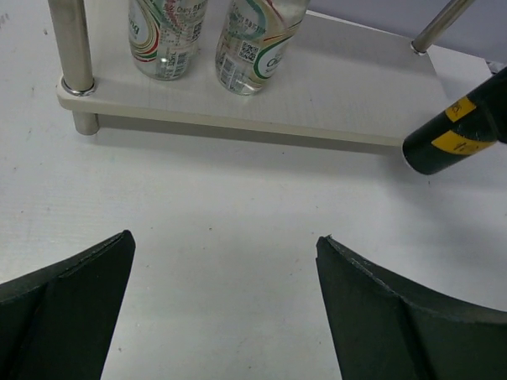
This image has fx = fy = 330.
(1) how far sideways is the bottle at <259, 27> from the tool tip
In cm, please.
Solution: Right: 2.2 centimetres
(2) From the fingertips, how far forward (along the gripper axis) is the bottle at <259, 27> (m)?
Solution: 0.210 metres
